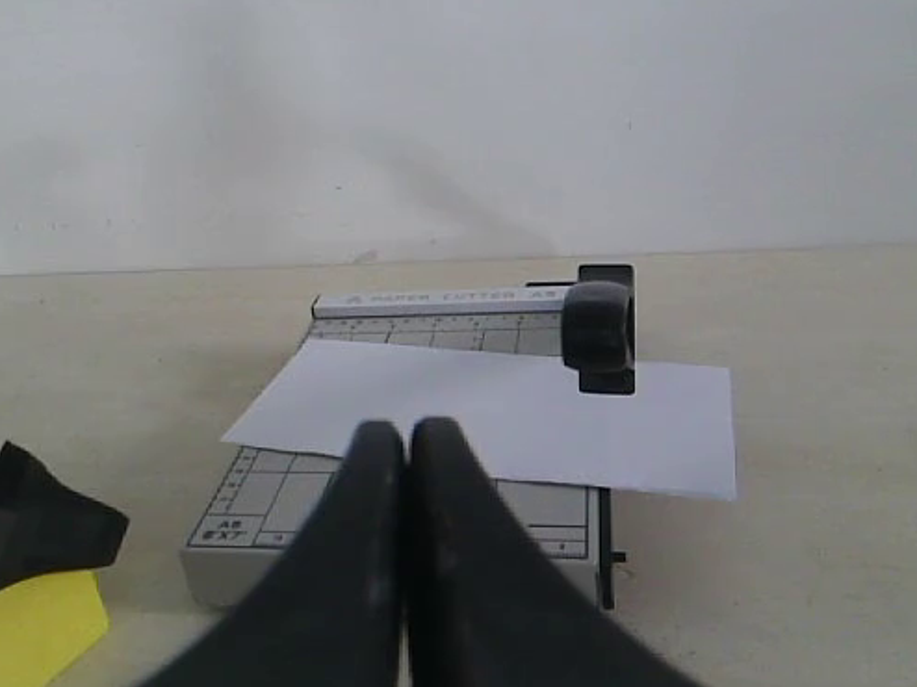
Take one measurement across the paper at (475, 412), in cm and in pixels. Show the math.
Actual size ≈ 24.2 cm
Edges: (262, 394), (732, 434)
Size in the image = √((732 − 262)² + (434 − 394)²) = 472 px
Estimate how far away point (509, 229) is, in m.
0.70
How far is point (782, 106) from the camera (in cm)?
62.4
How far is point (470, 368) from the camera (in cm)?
49.8
